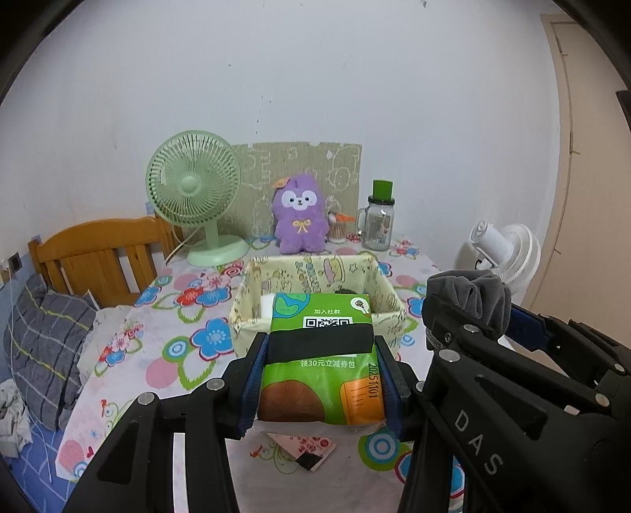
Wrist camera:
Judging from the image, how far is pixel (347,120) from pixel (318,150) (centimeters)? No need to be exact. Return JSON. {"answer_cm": 13}
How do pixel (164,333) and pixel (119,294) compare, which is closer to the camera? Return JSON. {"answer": "pixel (164,333)"}
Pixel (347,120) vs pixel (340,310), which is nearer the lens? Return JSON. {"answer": "pixel (340,310)"}
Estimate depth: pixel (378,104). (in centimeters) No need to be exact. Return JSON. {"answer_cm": 57}
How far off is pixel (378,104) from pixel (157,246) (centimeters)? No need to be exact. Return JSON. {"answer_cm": 82}
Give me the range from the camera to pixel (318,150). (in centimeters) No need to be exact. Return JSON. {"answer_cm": 63}
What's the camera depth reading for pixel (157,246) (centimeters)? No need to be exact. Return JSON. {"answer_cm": 68}
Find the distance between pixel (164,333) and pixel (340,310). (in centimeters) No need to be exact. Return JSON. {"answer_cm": 36}
